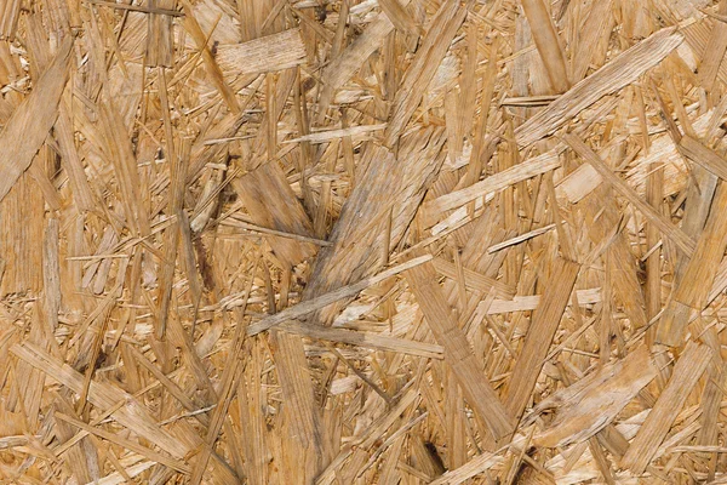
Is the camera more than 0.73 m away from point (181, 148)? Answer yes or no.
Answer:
no
